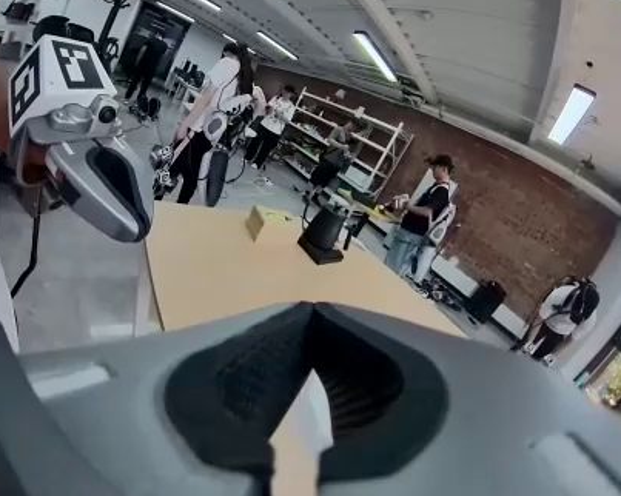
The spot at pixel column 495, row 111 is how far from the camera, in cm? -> 261.5 centimetres
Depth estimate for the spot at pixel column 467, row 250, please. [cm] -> 351.2 centimetres
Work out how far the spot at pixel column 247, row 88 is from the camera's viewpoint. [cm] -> 127.6 centimetres
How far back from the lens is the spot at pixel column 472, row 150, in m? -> 3.255 metres
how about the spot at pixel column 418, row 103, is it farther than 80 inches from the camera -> Yes
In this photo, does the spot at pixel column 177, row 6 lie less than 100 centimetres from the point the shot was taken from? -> No
